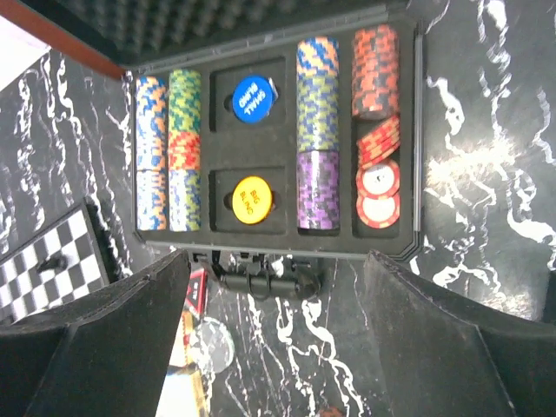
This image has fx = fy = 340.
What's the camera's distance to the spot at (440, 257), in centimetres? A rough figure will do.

32 centimetres

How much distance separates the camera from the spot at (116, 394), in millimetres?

83 millimetres

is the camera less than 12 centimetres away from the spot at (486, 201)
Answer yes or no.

no

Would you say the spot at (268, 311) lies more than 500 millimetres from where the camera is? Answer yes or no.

no

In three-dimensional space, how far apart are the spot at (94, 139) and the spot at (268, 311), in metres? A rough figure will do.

0.38 metres

